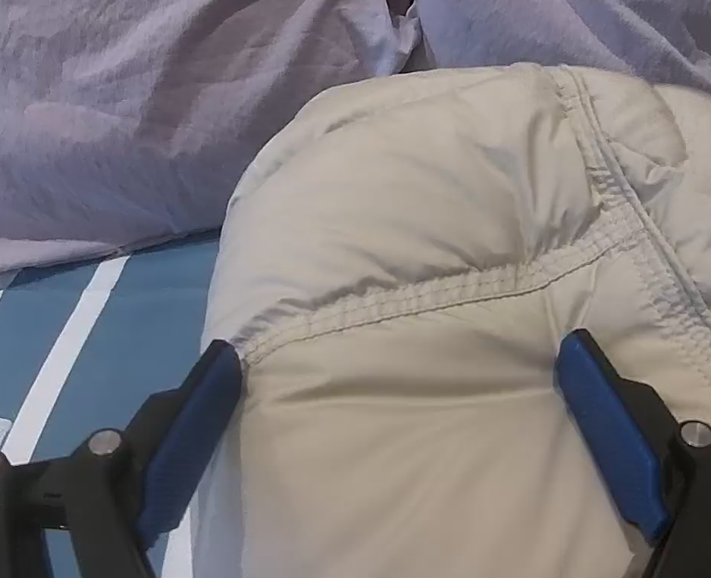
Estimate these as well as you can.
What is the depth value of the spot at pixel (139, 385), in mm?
Looks like 252 mm.
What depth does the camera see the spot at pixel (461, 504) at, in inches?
Somewhere near 3.7 in.
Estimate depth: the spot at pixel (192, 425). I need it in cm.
I'd say 8.9 cm.
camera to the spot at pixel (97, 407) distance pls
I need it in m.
Approximately 0.240 m.
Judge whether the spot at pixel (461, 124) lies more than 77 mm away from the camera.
yes
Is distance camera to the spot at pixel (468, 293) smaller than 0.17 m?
yes
